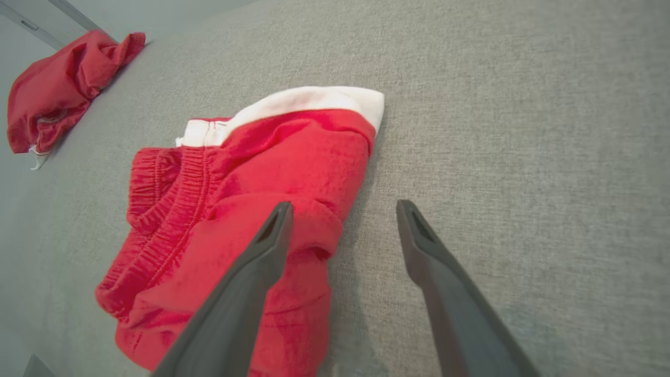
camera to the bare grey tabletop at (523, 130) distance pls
The depth is 132 mm.
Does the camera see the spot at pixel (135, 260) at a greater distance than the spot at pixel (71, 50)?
No.
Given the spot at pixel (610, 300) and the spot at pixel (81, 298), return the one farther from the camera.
The spot at pixel (81, 298), it's more distant.
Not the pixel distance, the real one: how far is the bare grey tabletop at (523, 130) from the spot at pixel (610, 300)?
About 84 mm apart.
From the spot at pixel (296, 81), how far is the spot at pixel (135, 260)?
Looks like 167 mm.
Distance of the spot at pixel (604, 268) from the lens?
The camera is 101 mm from the spot at pixel (604, 268).
